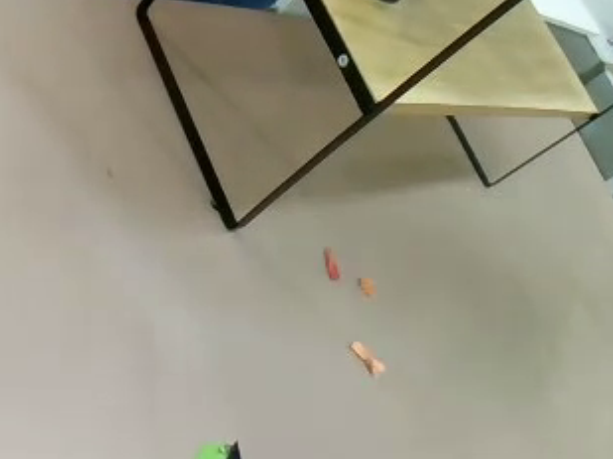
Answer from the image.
<question>Estimate the camera's range to the spot at pixel (574, 259). Tell me briefly.</question>
<answer>961 millimeters from the camera.</answer>
<question>Tell me how far into the scene the spot at pixel (209, 344) sits, measured from the camera. Tell me briefly.</question>
<answer>480 millimeters.</answer>
<question>Taking 300 millimeters as the threshold, is the spot at pixel (56, 418) beyond it from the camera?</question>
<answer>yes</answer>
<question>Can you measure the spot at pixel (233, 14) to the spot at pixel (574, 259)? Tell me briefly.</question>
<answer>~587 millimeters</answer>
<question>Work out which of the spot at pixel (538, 112) and the spot at pixel (233, 14) is closer to the camera. Answer in a sentence.</question>
<answer>The spot at pixel (538, 112) is closer to the camera.</answer>
